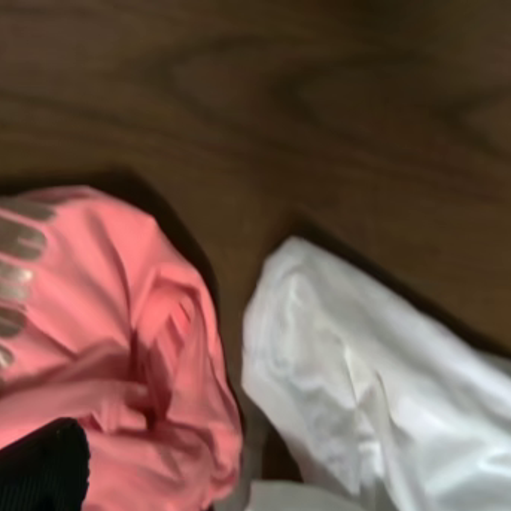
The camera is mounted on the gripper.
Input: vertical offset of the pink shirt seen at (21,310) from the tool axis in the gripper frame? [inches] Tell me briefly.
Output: Go 2.5in down.
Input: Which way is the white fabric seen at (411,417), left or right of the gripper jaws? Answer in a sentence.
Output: The white fabric seen at (411,417) is positioned to the gripper's right.
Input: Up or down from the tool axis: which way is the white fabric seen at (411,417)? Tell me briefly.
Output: Shift down.
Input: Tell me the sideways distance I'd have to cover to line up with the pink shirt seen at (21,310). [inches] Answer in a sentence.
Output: The TCP must translate sideways to align with the pink shirt seen at (21,310), by 6.1in to the left.
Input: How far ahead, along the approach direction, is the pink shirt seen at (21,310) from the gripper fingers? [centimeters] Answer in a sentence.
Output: Along the gripper's pointing direction, the pink shirt seen at (21,310) lies ahead of the fingertips by 15.2cm.
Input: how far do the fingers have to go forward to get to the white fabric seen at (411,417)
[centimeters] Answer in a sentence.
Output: The gripper's remaining advance to be level with the white fabric seen at (411,417) is 15.0cm.
